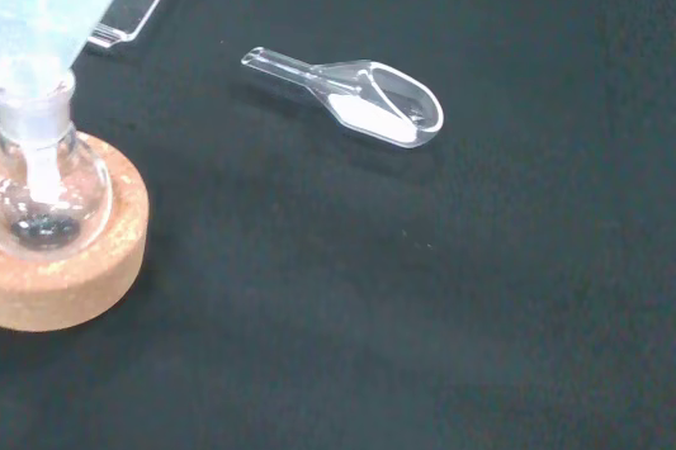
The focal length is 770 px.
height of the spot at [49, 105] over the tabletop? Its height is 9.0 centimeters.
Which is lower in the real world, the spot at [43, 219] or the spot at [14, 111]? It's the spot at [43, 219].
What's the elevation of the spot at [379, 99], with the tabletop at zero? It's 1.7 centimeters up.
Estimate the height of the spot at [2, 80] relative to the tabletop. Its height is 10.2 centimeters.
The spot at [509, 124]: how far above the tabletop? It's 0.0 centimeters up.
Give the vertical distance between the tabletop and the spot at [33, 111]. Its height is 8.8 centimeters.
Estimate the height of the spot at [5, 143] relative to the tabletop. Its height is 6.5 centimeters.
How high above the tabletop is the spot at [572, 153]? It's 0.0 centimeters up.
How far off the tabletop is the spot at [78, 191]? Its height is 4.5 centimeters.
